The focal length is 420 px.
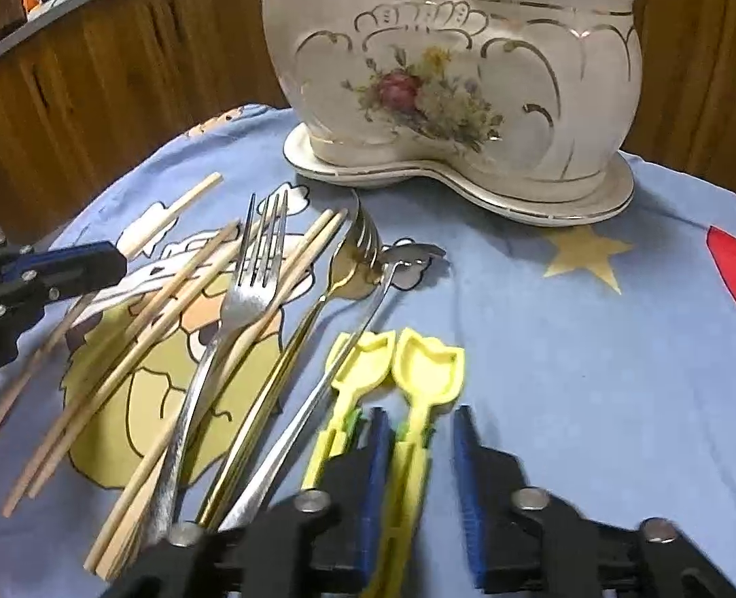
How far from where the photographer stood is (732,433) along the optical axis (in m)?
0.099

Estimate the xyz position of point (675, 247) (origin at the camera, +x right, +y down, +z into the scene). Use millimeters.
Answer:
(146, -27, 160)

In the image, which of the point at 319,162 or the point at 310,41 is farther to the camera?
the point at 319,162

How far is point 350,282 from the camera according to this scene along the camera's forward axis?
6.78 inches

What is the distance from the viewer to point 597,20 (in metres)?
0.102

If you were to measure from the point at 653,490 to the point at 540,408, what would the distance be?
4.7 centimetres

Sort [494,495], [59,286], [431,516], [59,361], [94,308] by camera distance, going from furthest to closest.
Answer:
[94,308]
[59,361]
[59,286]
[431,516]
[494,495]

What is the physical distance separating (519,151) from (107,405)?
19.5 cm

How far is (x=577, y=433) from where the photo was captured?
0.115 metres

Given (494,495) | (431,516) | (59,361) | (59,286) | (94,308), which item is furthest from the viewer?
(94,308)

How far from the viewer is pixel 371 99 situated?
0.539 ft

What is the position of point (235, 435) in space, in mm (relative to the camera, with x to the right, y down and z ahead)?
(-45, 45, 131)

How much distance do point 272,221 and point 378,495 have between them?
0.537 feet

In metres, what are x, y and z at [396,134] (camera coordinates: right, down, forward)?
(0.012, -0.076, 0.181)

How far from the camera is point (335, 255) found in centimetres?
18.0

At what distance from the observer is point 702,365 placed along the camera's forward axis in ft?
0.392

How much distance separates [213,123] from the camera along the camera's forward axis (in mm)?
312

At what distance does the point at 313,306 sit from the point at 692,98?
0.365 metres

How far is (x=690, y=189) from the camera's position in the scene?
0.190 meters

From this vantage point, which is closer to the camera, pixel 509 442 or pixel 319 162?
pixel 509 442

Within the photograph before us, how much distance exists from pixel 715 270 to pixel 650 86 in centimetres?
25.9

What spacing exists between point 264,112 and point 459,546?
32.2 centimetres

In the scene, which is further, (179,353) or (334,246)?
(334,246)
